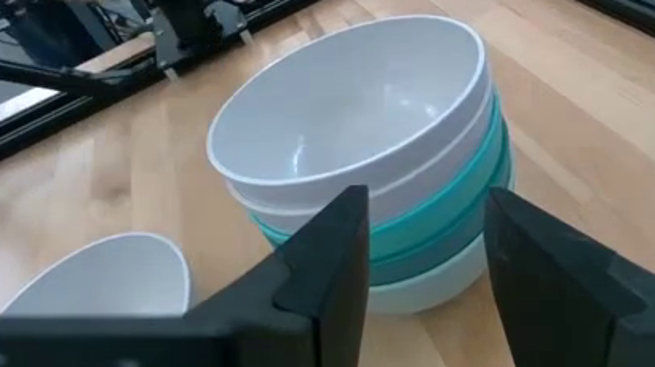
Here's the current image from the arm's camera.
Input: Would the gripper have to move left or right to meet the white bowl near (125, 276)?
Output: left
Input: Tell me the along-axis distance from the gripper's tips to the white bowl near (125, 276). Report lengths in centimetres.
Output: about 19.8 cm
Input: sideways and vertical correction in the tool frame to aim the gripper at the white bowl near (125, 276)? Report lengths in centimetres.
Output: 19.2 cm to the left, then 16.6 cm down
